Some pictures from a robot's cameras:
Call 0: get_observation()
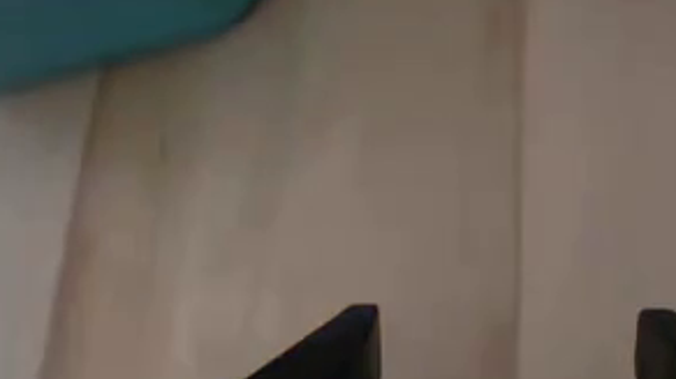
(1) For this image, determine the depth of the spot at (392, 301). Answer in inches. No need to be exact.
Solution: 7 inches or so.
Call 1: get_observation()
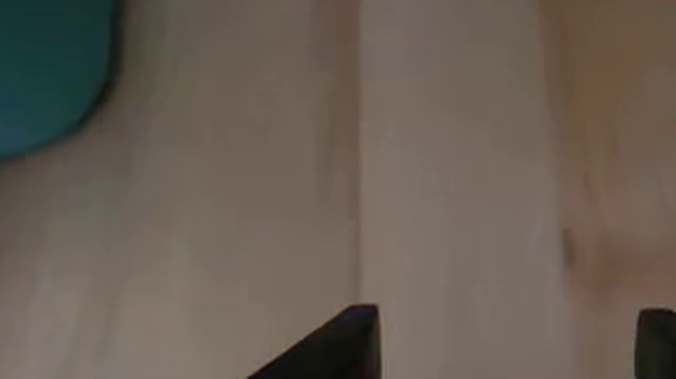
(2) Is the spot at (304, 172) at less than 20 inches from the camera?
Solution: yep
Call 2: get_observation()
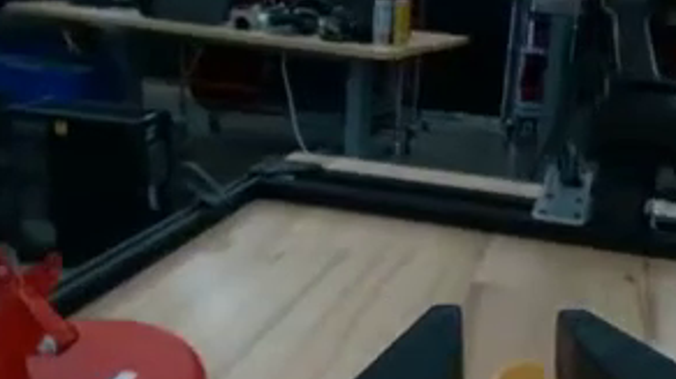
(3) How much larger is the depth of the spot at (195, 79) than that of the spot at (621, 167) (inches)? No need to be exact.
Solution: 118 inches behind.
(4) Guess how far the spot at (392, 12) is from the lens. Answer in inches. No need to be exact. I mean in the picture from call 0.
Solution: It's about 8 inches away.
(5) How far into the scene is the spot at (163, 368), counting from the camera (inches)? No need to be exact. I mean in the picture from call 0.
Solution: The camera is 8 inches from the spot at (163, 368).
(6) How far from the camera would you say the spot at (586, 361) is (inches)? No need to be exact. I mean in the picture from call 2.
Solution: Estimated at 3 inches.
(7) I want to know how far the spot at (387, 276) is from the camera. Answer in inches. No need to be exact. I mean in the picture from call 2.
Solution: It's roughly 24 inches from the lens.
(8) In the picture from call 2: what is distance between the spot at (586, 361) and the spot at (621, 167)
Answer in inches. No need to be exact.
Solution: It's about 24 inches.
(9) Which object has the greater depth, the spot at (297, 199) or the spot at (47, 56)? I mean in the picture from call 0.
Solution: The spot at (47, 56), by depth.
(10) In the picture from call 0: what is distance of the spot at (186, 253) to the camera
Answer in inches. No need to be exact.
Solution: That's 8 inches.
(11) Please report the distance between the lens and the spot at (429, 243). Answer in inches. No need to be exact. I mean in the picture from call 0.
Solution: Roughly 7 inches from the viewpoint.
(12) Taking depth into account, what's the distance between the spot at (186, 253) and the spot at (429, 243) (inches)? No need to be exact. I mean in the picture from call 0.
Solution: Close to 3 inches.
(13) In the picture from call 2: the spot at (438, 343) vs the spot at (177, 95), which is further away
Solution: Looks like the spot at (177, 95).
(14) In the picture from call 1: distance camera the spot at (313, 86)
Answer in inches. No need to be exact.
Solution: 8 inches, roughly.
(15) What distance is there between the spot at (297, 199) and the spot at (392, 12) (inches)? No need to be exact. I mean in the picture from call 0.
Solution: I'd say 2 inches.
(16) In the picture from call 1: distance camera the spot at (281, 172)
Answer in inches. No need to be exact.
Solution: I'd estimate 8 inches.
